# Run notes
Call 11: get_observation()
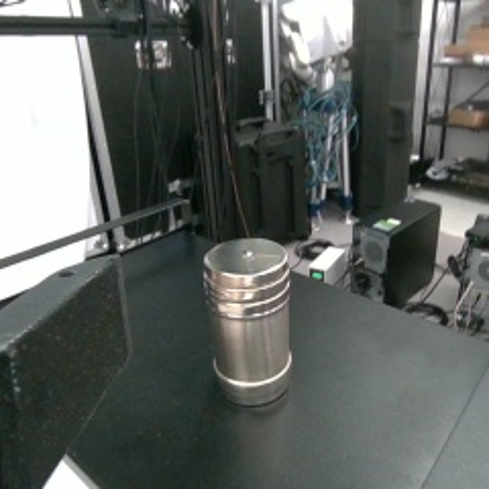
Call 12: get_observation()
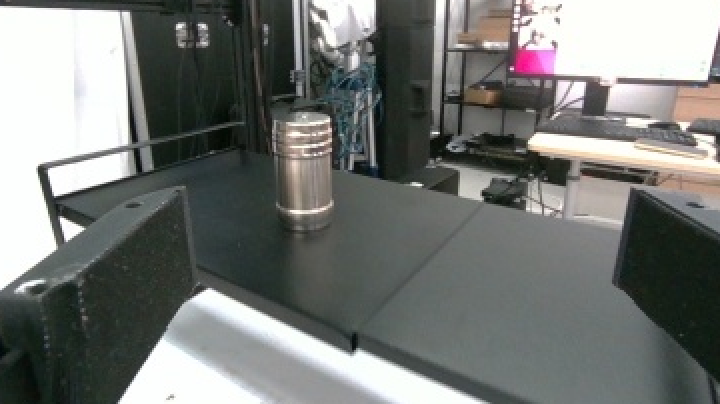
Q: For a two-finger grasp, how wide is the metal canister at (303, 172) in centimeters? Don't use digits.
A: Four centimetres.
